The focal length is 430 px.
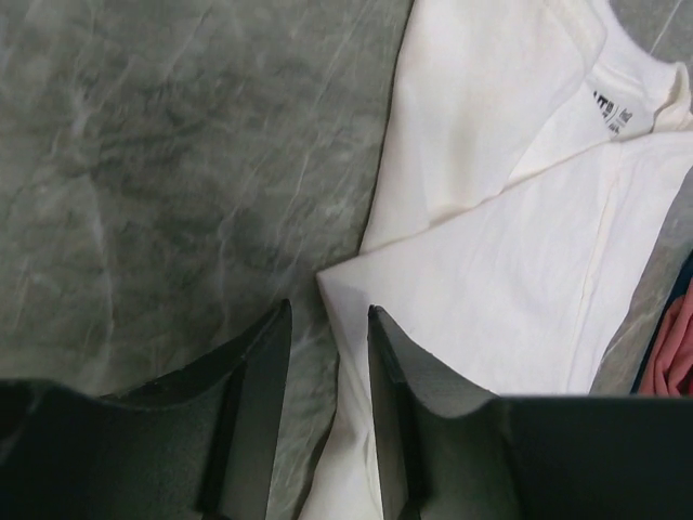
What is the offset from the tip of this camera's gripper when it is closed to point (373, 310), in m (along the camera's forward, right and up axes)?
(-0.009, 0.015, 0.002)

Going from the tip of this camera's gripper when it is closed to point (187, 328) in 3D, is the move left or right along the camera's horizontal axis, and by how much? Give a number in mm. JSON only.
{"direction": "left", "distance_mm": 43}

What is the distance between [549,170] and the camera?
0.21 m

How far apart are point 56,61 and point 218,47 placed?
0.125ft

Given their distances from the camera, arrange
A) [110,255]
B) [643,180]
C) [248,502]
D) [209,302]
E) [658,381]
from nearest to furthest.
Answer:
[248,502] → [110,255] → [209,302] → [643,180] → [658,381]

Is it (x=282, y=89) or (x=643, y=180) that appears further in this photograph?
(x=643, y=180)

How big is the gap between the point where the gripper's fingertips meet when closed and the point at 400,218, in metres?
0.05

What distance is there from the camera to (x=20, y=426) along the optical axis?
0.03 metres

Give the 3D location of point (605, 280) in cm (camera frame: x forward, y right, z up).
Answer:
(29.1, 18.1, -1.2)

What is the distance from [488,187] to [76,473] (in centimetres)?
18.0

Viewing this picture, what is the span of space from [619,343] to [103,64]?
1.428ft

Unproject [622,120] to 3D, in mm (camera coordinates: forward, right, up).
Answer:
(239, 158, 81)

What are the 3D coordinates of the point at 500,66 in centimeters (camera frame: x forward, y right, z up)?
(15.8, 5.9, 7.4)

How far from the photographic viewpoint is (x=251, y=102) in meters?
0.12

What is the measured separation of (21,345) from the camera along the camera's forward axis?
0.352 feet

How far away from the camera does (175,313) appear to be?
129 millimetres

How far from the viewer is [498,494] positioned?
0.03 meters

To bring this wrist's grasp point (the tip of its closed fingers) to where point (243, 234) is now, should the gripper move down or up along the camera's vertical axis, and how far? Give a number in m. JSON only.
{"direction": "up", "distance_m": 0.027}

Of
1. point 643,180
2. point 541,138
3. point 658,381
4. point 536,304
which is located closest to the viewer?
point 541,138

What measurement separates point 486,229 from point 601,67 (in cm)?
11.0

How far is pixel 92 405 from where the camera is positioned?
0.04 m

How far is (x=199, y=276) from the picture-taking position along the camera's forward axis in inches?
5.10

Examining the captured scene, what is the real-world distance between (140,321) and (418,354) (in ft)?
0.27

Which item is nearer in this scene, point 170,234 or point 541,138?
point 170,234

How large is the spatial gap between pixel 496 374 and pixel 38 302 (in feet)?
0.73

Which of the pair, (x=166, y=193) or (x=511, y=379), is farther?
(x=511, y=379)

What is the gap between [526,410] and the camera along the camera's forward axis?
33mm
